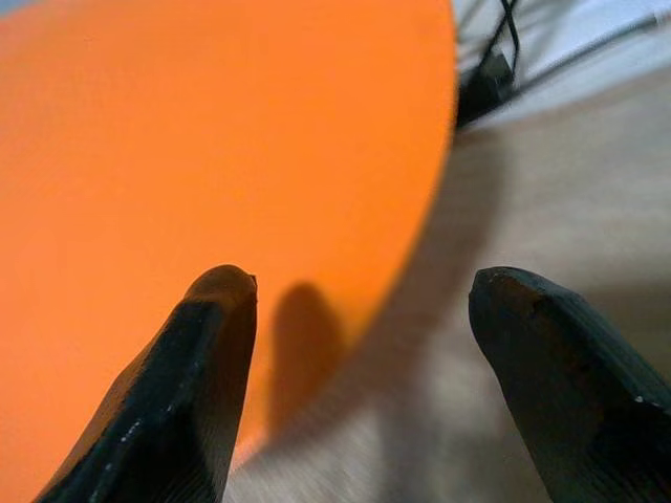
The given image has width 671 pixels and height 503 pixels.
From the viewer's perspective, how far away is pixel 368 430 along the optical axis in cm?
14.2

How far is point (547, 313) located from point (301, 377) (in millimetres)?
60

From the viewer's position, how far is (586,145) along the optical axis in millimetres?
208

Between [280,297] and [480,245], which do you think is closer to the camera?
[280,297]

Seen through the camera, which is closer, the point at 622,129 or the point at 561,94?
the point at 622,129

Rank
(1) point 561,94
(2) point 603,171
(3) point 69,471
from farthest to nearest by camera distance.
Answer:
(1) point 561,94
(2) point 603,171
(3) point 69,471

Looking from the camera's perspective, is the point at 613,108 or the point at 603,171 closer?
the point at 603,171

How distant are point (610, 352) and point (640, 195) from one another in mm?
119

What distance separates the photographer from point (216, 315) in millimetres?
73

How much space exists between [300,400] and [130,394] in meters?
0.05

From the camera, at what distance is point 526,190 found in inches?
8.21

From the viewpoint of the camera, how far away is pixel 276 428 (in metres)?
0.10

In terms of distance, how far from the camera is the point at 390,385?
0.498 feet

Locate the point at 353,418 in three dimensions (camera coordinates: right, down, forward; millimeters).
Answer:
(6, 62, 150)

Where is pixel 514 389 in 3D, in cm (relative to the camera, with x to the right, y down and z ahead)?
(3.6, 2.9, 8.4)

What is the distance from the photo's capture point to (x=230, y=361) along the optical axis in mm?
76

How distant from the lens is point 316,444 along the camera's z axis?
15.0 centimetres

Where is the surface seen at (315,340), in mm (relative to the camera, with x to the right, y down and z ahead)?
(-5, 24, 107)

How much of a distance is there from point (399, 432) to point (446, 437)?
0.02m

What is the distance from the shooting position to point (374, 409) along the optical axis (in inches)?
5.82

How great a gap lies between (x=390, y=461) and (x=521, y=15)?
0.36m

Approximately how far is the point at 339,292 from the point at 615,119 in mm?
187

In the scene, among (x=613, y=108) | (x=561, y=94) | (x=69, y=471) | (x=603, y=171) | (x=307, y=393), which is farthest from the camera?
(x=561, y=94)
